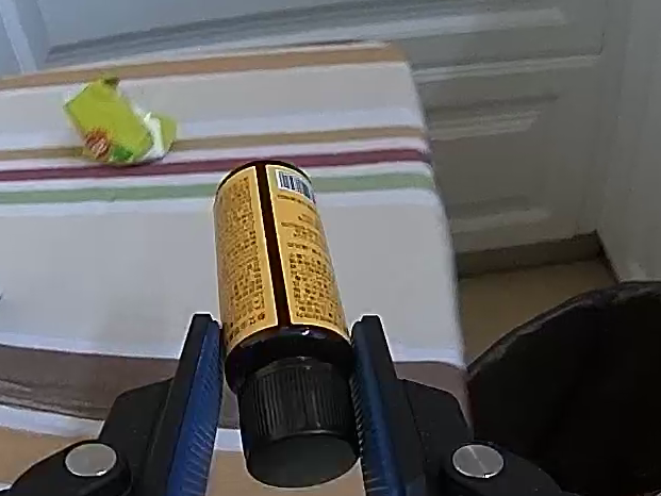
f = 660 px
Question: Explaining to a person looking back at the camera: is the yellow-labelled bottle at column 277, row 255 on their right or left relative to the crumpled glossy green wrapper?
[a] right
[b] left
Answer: [b]

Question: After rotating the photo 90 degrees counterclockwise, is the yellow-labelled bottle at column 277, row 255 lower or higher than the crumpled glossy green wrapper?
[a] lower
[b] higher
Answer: [b]

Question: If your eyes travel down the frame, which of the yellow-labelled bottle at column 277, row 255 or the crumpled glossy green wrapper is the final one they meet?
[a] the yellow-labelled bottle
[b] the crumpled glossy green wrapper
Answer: [a]

